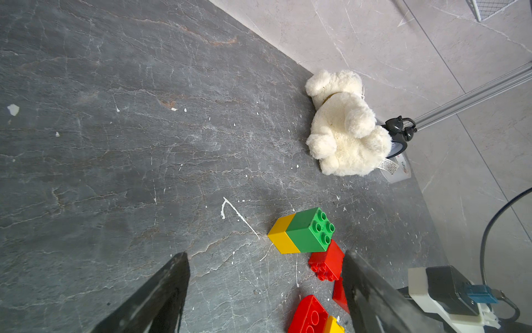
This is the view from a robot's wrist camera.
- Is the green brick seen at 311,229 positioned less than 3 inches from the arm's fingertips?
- Nope.
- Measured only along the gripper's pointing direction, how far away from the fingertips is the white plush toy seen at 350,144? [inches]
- Along the gripper's pointing direction, the white plush toy lies ahead of the fingertips by 10.3 inches.
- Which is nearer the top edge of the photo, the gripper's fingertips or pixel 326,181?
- Pixel 326,181 is nearer the top of the photo than the gripper's fingertips.
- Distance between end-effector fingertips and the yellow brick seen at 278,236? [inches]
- Distance from the claw tips to the yellow brick seen at 278,236 is estimated at 6.0 inches.
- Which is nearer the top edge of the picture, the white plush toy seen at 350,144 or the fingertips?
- The white plush toy seen at 350,144 is closer to the top edge than the fingertips.
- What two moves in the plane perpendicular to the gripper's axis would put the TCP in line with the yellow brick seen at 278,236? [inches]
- To line the gripper up with the yellow brick seen at 278,236 in its own frame, it should move 0.6 inches right and 4.1 inches down.
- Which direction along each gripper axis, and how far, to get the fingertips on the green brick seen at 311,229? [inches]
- The fingertips will meet the green brick seen at 311,229 after a gripper-frame move of 1.9 inches right, 2.5 inches down and 3.3 inches forward.
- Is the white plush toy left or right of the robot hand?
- To bring the tool in line with the white plush toy, nudge it right.
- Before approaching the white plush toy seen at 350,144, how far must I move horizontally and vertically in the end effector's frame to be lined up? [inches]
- The alignment correction needed for the white plush toy seen at 350,144 in the gripper's own frame is 6.3 inches right and 1.9 inches down.
